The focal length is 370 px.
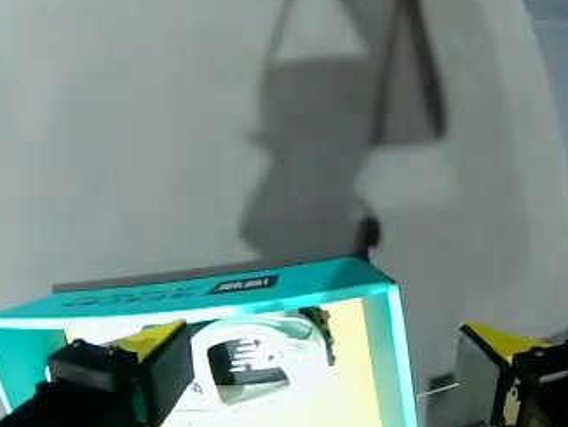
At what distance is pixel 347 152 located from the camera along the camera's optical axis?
1.205ft

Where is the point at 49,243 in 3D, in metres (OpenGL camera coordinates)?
(-0.290, -0.039, -0.386)

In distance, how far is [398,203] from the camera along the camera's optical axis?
36.5cm

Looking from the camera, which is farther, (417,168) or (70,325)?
(417,168)

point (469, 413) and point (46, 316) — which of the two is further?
point (469, 413)

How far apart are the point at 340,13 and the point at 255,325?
0.333 metres

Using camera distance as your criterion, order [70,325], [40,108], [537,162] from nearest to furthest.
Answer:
[70,325]
[537,162]
[40,108]

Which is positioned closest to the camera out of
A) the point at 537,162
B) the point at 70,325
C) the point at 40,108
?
the point at 70,325

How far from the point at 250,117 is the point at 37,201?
0.289m

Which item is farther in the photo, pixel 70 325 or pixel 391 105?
pixel 391 105

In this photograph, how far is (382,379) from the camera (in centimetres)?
31.0

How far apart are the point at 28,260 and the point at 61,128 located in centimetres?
17.0

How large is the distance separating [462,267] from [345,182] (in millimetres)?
158

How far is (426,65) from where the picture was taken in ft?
1.189

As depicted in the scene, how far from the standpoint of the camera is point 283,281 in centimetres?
29.4

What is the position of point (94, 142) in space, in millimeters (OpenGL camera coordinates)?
(-221, 78, -382)

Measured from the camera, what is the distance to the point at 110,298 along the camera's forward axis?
31.4 cm

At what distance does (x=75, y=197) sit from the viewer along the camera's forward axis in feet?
1.259

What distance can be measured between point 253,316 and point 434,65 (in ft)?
1.051

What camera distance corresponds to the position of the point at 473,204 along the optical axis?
0.361 m

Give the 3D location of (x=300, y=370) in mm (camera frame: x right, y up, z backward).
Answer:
(10, -127, -280)

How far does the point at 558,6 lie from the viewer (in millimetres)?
1078

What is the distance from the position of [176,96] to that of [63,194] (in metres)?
0.180
